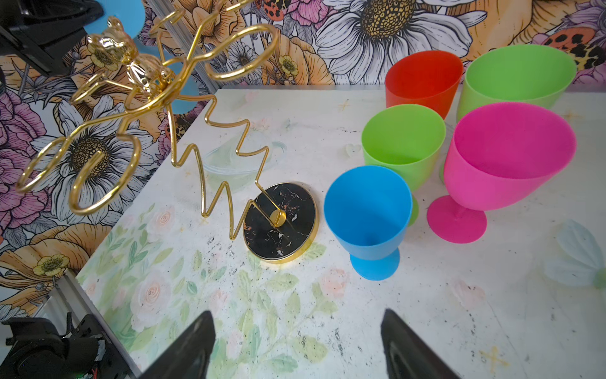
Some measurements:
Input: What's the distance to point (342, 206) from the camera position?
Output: Its depth is about 24.8 centimeters.
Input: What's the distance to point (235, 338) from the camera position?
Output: Its depth is about 35.5 centimeters.
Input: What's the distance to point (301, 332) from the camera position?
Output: Its depth is about 32.5 centimeters.
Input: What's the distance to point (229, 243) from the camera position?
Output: Its depth is about 44.8 centimeters.
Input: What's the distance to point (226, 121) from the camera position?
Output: Its depth is about 67.2 centimeters.
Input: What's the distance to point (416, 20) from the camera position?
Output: Its depth is about 40.2 centimeters.
